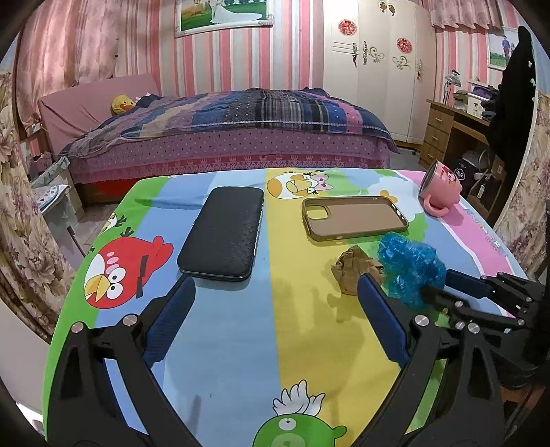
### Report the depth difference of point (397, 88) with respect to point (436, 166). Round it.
160 cm.

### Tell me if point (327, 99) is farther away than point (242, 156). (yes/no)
Yes.

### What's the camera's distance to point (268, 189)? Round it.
33 cm.

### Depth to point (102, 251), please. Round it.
23 cm.

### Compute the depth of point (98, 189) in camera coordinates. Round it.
110 cm.

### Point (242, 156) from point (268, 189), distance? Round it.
74 cm.

